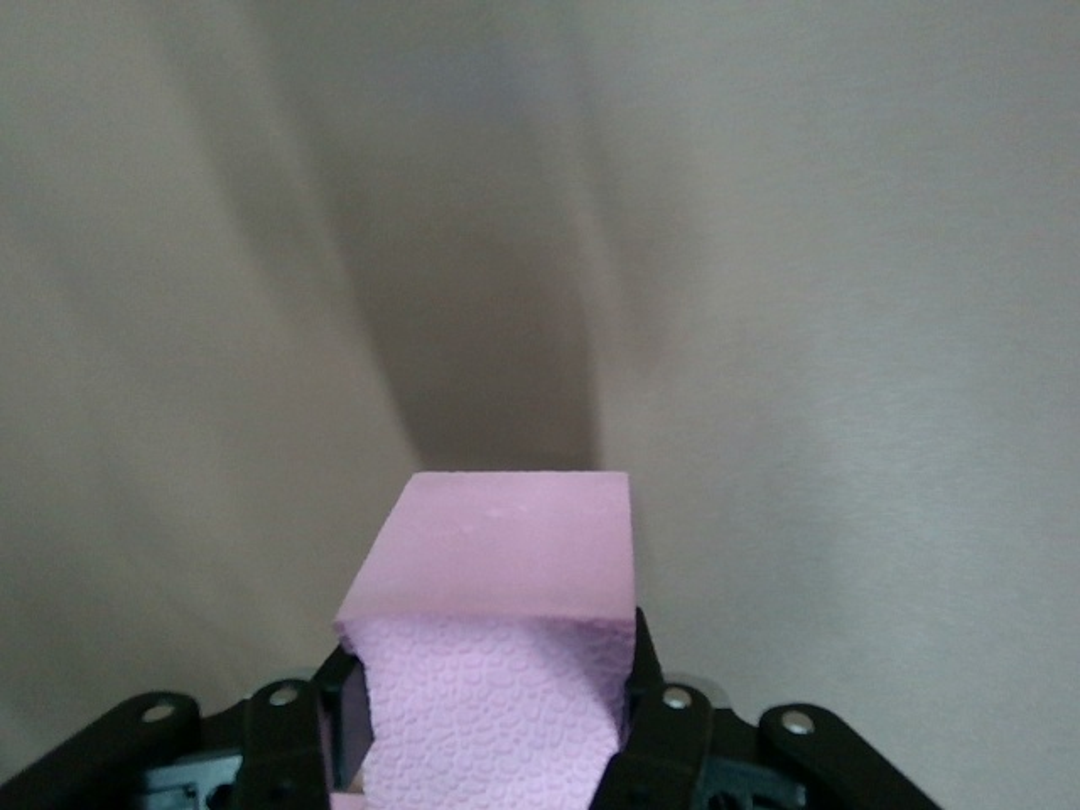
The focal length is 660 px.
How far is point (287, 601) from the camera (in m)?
0.281
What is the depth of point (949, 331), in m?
0.184
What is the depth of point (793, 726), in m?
0.105
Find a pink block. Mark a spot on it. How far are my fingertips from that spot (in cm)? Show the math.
Where the fingertips would meet: at (504, 659), depth ≈ 16.4 cm
Pink block: at (485, 615), depth ≈ 11.9 cm
Forward = object depth - fingertip depth = 11.9 - 16.4 = -4.5 cm
Right of the fingertips ≈ -0.1 cm
Down from the fingertips ≈ -2.5 cm
Straight-line distance = √(forward² + right² + down²) = √((-4.5)² + (-0.1)² + (-2.5)²) = 5.1 cm
